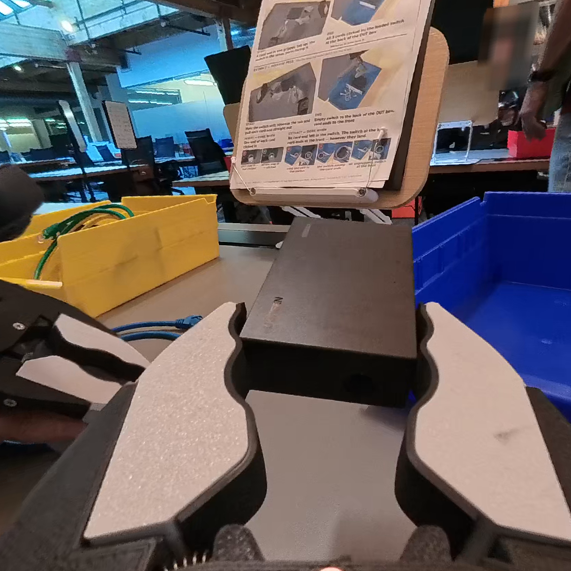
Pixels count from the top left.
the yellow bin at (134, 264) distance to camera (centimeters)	53.3
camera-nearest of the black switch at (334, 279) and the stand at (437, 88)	black switch
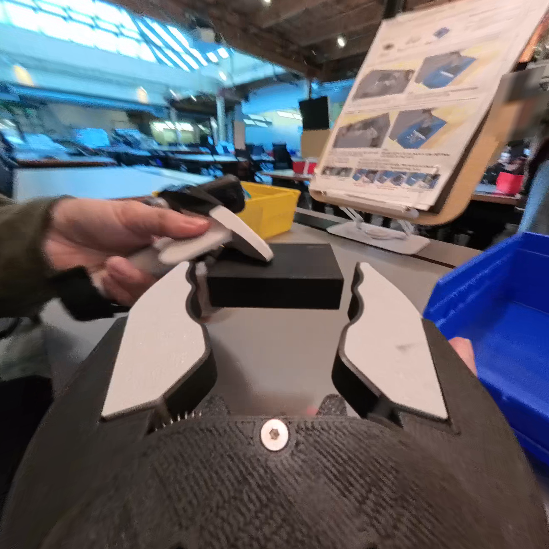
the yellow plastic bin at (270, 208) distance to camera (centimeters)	52.5
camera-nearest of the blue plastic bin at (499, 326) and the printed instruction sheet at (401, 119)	blue plastic bin
